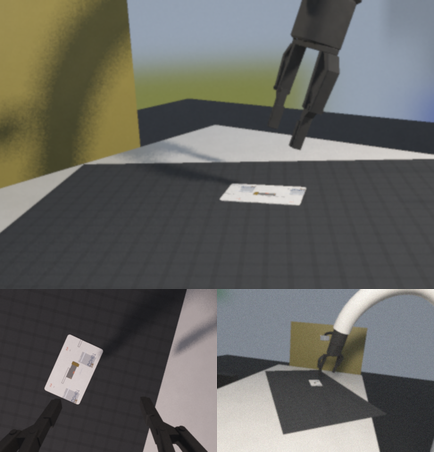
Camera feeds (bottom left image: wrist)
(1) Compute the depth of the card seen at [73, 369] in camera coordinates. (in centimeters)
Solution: about 20.7 cm
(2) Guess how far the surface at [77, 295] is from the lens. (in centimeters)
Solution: about 20.3 cm
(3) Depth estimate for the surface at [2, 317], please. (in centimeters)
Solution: about 20.2 cm
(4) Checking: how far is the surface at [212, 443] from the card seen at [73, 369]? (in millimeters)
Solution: about 233 mm
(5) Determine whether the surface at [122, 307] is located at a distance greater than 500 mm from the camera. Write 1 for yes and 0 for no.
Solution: 0
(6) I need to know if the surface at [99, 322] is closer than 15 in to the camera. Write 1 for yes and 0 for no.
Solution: 1
